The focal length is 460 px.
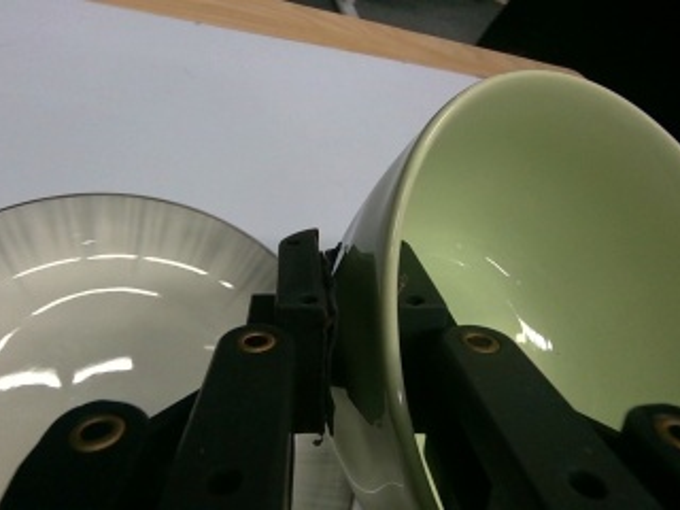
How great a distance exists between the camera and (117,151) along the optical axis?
241mm

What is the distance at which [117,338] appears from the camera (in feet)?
0.61

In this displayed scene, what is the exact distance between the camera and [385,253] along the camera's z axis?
8.0 cm

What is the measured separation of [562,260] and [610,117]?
59mm

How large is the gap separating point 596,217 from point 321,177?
17.0cm

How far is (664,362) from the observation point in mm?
166

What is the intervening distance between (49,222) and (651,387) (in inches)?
9.19

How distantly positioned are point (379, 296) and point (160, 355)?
0.14 m

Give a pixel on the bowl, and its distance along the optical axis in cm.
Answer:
(572, 287), 18.5 cm

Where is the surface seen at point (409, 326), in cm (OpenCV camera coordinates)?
(1.2, 1.2, 8.0)

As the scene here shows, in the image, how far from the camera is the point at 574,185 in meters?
0.17

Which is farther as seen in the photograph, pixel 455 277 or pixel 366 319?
pixel 455 277

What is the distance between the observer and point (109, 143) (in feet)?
0.79

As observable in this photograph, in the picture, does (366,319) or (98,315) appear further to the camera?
(98,315)

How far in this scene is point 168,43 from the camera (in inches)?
12.08

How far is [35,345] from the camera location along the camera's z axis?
0.560ft

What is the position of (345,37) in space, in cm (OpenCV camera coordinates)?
(0.4, -21.5, 45.5)

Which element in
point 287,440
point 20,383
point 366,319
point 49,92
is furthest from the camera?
point 49,92
